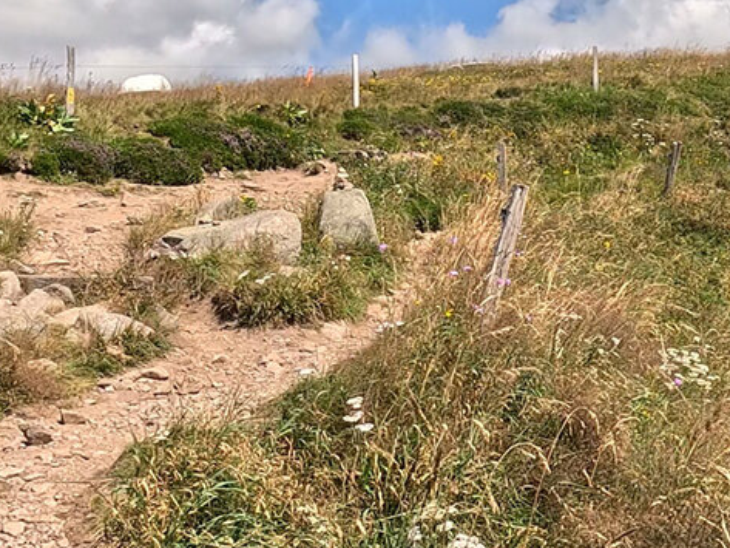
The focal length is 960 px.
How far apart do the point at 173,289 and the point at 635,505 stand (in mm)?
5660

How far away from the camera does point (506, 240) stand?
7.44 metres

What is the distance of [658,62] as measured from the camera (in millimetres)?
25833

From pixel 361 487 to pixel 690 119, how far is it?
15.2 metres

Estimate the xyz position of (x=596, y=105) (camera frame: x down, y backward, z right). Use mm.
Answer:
(-3526, -19503, 4858)

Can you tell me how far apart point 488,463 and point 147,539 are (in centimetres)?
170

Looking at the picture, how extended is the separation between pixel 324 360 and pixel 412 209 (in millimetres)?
4913

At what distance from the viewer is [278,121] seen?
17566 mm

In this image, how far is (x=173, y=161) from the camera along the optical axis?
14173 mm

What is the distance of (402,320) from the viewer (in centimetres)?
718

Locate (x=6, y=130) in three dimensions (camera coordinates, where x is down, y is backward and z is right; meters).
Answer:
(-2.09, -14.95, -4.83)

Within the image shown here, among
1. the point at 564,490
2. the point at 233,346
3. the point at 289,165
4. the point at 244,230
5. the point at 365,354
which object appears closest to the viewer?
the point at 564,490

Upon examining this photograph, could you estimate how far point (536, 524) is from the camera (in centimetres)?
485

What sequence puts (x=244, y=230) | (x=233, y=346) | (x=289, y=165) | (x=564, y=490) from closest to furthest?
(x=564, y=490)
(x=233, y=346)
(x=244, y=230)
(x=289, y=165)

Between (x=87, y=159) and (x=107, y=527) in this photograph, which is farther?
(x=87, y=159)

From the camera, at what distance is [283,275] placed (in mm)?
9529

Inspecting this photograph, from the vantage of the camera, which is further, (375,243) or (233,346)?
(375,243)

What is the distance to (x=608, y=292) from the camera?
788 cm

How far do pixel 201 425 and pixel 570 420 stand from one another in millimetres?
2234

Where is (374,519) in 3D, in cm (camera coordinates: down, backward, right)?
(121, -505, 9)

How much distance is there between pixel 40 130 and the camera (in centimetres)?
1515

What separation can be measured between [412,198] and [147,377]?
6.18 meters

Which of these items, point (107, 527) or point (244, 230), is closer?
point (107, 527)
